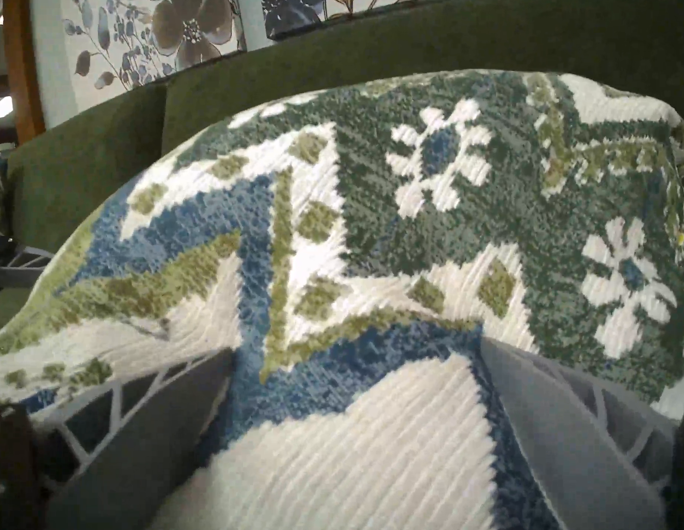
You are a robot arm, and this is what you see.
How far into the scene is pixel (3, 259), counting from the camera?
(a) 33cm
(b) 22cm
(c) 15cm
b
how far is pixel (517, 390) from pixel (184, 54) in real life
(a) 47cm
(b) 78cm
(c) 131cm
c
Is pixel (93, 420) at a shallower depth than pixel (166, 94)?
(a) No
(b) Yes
b
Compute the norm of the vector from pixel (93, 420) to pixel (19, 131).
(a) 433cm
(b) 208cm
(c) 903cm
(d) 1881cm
b
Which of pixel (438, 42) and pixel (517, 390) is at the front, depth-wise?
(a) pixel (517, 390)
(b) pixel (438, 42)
a
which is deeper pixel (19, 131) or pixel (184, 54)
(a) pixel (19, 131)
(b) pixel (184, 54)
a
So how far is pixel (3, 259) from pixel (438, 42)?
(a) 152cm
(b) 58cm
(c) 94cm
b
